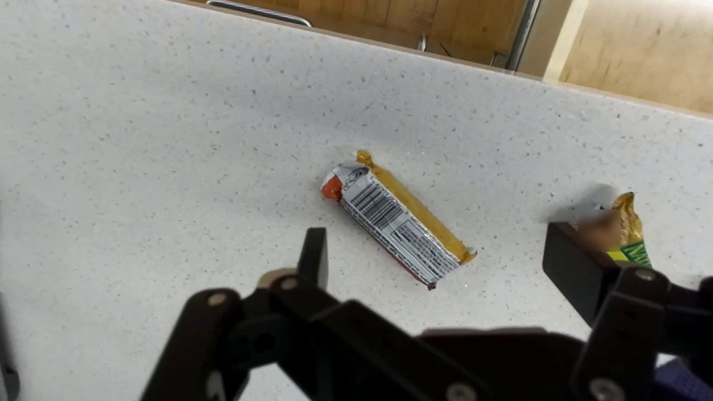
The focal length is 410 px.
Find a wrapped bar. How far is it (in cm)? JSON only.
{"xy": [396, 221], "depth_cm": 29.0}
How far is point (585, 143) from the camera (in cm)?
27.8
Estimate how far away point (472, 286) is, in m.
0.336
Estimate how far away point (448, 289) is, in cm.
34.0
